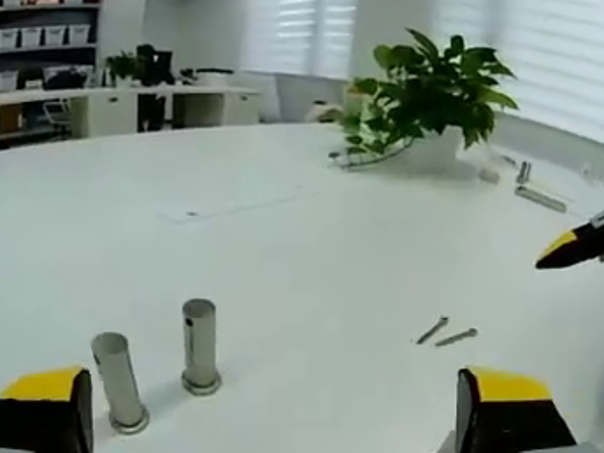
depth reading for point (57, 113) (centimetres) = 335
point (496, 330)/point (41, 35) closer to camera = point (496, 330)
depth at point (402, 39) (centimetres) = 249
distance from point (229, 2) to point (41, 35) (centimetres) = 243
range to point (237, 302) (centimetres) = 32
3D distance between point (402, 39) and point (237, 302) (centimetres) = 276
